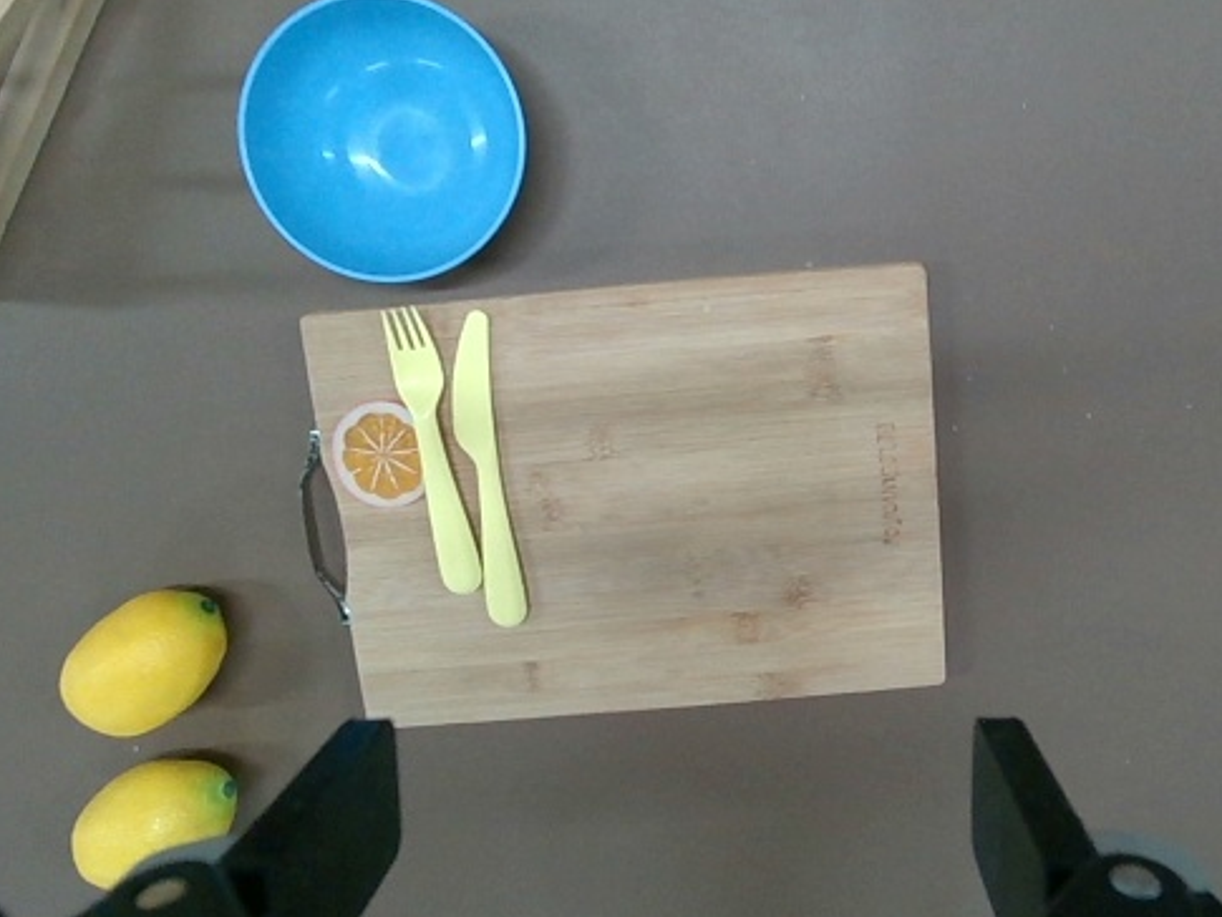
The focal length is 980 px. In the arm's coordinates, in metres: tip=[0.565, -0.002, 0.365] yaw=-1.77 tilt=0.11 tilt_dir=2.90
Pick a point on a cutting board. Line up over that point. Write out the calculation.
Cutting board: pixel (721, 442)
Where the gripper would land: (731, 353)
Error right in the picture ~ -0.007 m
Error up in the picture ~ -0.048 m
Picture right, in the arm's axes = (cos(yaw), sin(yaw)) = (cos(-1.77), sin(-1.77)) = (-0.198, -0.980)
Picture up, in the arm's axes = (-sin(yaw), cos(yaw)) = (0.980, -0.198)
Move = error right * picture right + error up * picture up = -0.007 * (-0.198, -0.980) + (-0.048) * (0.980, -0.198) = (-0.046, 0.016) m
Target = tip + move = (0.565, -0.002) + (-0.046, 0.016) = (0.519, 0.014) m
Length of the move = sqrt((-0.046)**2 + 0.016**2) = 0.049 m
Lined up before moving (within 0.02 m)? 0.049 >= 0.02, so no
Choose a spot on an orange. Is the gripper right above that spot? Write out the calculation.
Orange: pixel (374, 437)
Where the gripper would land: (731, 353)
Error right in the picture ~ -0.192 m
Error up in the picture ~ -0.041 m
Picture right, in the arm's axes = (cos(yaw), sin(yaw)) = (cos(-1.77), sin(-1.77)) = (-0.198, -0.980)
Picture up, in the arm's axes = (-sin(yaw), cos(yaw)) = (0.980, -0.198)
Move = error right * picture right + error up * picture up = -0.192 * (-0.198, -0.980) + (-0.041) * (0.980, -0.198) = (-0.002, 0.196) m
Target = tip + move = (0.565, -0.002) + (-0.002, 0.196) = (0.563, 0.194) m
Length of the move = sqrt((-0.002)**2 + 0.196**2) = 0.196 m
Lined up (within 0.02 m)? 0.196 >= 0.02, so no
